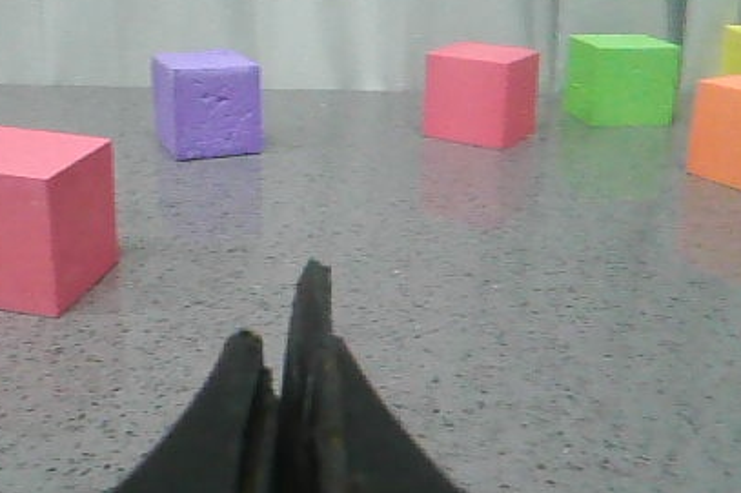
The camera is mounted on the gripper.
Is the pixel column number of the block near (x=15, y=202) higher than that of the image's centre column?
(a) no (b) yes
a
Is it correct to say that the red cube near (x=481, y=84) sits nearer to the camera than the block near (x=15, y=202)?
(a) no (b) yes
a
Sliding the red cube near (x=481, y=84) toward the block near (x=15, y=202)? Push it right or left, as the camera sees it?
(a) right (b) left
b
Pulled directly away from the camera, would the red cube near (x=481, y=84) lead the way ahead of the block near (x=15, y=202)?
(a) no (b) yes
b
